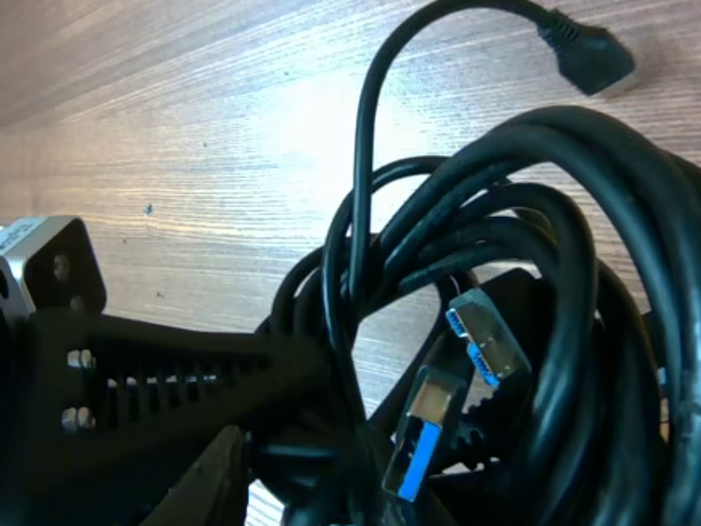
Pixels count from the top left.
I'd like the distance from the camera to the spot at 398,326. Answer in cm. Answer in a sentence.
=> The spot at 398,326 sits 28 cm from the camera.
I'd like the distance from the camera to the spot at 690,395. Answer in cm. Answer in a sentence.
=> The spot at 690,395 sits 9 cm from the camera.
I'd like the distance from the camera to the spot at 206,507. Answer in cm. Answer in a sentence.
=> The spot at 206,507 sits 6 cm from the camera.
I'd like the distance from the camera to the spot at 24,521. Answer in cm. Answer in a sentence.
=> The spot at 24,521 sits 9 cm from the camera.
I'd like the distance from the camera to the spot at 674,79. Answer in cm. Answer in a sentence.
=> The spot at 674,79 sits 21 cm from the camera.
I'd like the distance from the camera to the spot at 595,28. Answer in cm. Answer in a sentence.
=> The spot at 595,28 sits 23 cm from the camera.
